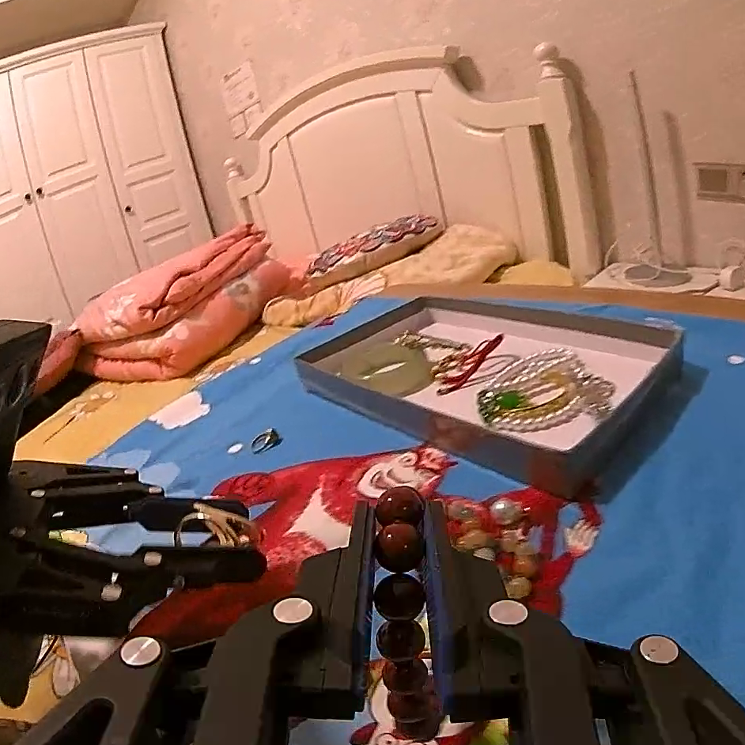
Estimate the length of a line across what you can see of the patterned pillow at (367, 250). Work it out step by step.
True size ≈ 38.2 cm
Endpoints: (306, 277), (439, 219)
Size in the image = √((439 - 306)² + (277 - 219)²) = 145 px
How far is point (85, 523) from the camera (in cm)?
20.6
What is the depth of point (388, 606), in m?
0.11
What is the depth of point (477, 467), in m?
0.29
